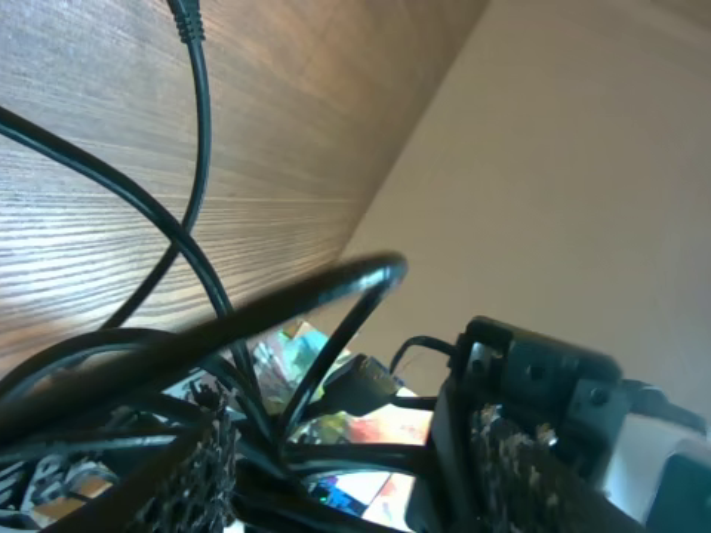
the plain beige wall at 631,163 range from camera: 76 cm.
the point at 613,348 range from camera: 81 cm.
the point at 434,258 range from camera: 88 cm.
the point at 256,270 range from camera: 62 cm.
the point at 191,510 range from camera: 8 cm.
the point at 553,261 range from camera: 82 cm.
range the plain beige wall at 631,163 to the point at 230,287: 65 cm.
